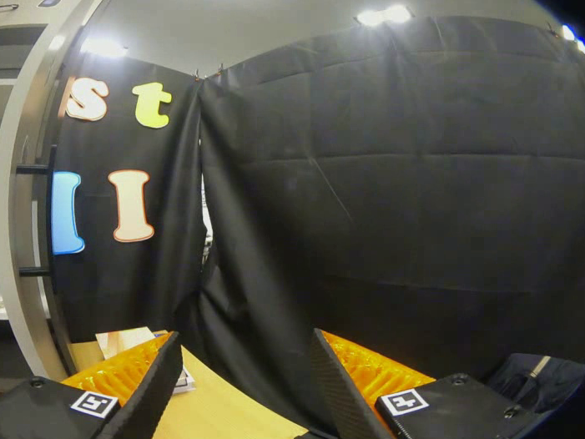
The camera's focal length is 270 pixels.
Prompt: Looking at this photo, would you say pixel (285, 45) is nearer to the camera than pixel (417, 276)?
Response: No.

Prompt: Please report the distance between the lens and pixel (133, 231). No need to be exact.
Response: 86 centimeters.

Prompt: how far apart pixel (285, 45) and pixel (417, 276)
No need to be exact.
Response: 101 centimeters.

Prompt: Tell me the distance from the viewpoint to pixel (448, 98). No need to be exact.
Response: 55 centimeters.

Prompt: Say the depth of pixel (63, 58). No need to be exact.
Response: 23 centimeters.

